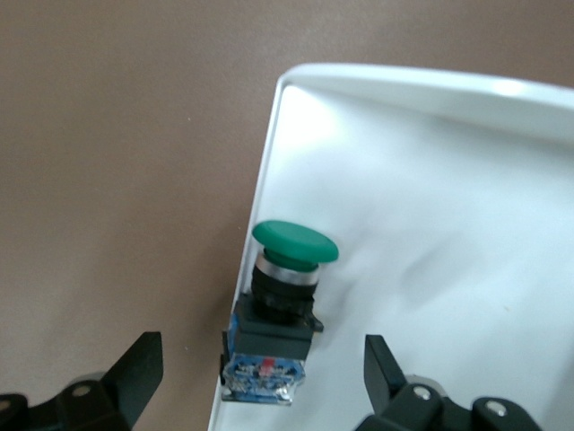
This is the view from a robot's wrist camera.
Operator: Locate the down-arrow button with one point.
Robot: I can't see the down-arrow button here.
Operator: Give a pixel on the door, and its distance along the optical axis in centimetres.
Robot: I don't see any door in this image.
